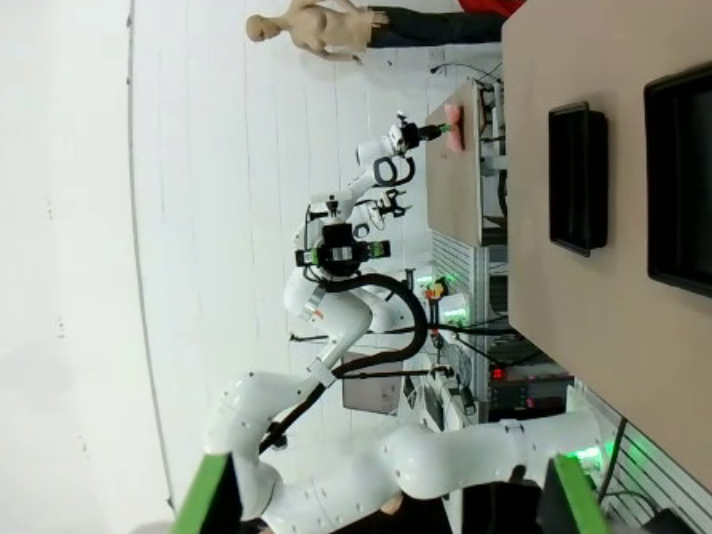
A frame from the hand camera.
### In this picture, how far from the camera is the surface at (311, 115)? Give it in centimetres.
367.2

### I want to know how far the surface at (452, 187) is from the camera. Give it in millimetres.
2347

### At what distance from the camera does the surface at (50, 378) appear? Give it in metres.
3.602

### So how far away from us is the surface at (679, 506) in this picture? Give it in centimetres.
68.3

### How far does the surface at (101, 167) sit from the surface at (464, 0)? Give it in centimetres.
253.3

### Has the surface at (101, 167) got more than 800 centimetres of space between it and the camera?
No.

